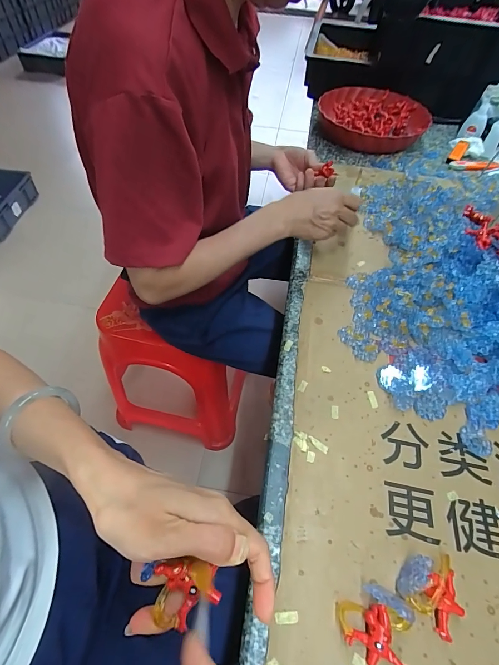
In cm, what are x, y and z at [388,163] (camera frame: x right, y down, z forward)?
(29.3, -35.4, 72.3)

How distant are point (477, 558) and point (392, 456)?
4.23 inches

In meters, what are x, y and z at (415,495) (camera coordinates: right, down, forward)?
(0.166, 0.164, 0.326)

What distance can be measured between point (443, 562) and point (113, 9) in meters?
0.587

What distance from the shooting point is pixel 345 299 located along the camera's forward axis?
1.560 feet

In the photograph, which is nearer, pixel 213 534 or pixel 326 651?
pixel 213 534

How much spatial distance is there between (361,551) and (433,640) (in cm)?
7.9

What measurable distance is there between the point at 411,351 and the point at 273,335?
243 mm

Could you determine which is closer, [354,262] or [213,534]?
[213,534]

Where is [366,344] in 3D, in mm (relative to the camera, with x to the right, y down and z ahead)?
(149, 17, 423)

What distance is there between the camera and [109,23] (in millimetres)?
329

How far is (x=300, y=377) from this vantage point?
0.400 meters

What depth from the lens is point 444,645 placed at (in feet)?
0.850

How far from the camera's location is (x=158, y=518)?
0.599 feet

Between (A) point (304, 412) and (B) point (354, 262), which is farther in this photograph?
(B) point (354, 262)

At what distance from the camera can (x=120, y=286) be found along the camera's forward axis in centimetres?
77.5

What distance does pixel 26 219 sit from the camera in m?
1.813

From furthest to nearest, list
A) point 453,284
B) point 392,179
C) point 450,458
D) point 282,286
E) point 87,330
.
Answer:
point 87,330 → point 282,286 → point 392,179 → point 453,284 → point 450,458

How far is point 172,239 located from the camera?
0.434m

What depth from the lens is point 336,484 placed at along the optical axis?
1.069 feet

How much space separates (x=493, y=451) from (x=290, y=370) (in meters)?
0.236

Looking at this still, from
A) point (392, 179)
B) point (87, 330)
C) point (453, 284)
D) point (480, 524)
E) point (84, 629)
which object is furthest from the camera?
point (87, 330)

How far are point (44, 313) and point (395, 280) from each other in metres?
1.391
